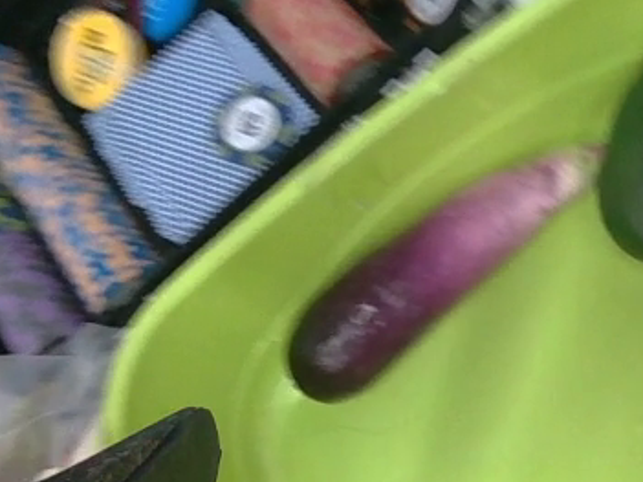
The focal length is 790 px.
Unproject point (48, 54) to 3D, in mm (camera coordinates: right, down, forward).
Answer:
(-143, -98, 463)

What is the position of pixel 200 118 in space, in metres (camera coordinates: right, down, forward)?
(-0.056, -0.058, 0.402)

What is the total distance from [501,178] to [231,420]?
15.9 cm

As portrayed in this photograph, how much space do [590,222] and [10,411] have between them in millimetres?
241

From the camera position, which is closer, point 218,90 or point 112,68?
point 218,90

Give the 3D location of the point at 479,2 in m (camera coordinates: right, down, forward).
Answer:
(0.069, -0.103, 0.348)

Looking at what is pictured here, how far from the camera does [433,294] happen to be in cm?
31.8

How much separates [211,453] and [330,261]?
19.9 cm

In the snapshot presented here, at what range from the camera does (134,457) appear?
11.8 centimetres

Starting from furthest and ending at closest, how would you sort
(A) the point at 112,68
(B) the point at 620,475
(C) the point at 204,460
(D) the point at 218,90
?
(A) the point at 112,68, (D) the point at 218,90, (B) the point at 620,475, (C) the point at 204,460

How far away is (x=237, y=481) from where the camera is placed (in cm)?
34.6

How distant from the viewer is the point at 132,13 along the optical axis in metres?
0.451

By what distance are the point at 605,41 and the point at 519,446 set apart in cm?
16.7

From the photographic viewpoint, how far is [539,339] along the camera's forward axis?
0.326 m

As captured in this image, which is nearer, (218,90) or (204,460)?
(204,460)

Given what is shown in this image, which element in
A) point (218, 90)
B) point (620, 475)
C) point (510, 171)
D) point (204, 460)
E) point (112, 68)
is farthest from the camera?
point (112, 68)

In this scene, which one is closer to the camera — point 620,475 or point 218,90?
point 620,475

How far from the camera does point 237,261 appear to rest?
0.316 m

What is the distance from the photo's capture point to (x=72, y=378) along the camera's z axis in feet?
1.080

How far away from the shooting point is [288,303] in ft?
1.150

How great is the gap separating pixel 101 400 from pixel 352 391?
0.100m

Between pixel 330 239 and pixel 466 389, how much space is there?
0.086 m

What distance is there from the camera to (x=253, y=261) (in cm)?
31.9
